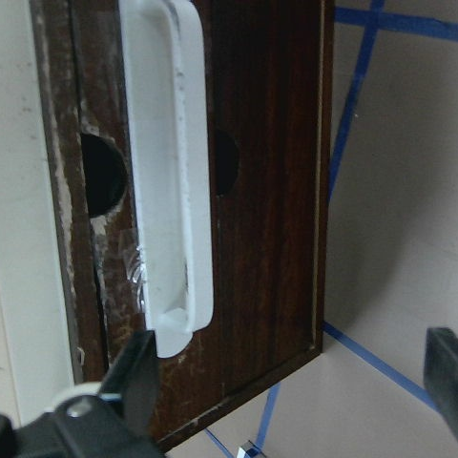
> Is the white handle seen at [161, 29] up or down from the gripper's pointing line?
up
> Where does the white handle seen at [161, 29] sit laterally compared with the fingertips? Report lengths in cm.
5.6 cm to the left
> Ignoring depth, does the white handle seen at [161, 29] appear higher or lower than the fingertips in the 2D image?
higher
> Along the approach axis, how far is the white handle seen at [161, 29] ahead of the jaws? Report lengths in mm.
roughly 66 mm
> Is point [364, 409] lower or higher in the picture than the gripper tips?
lower
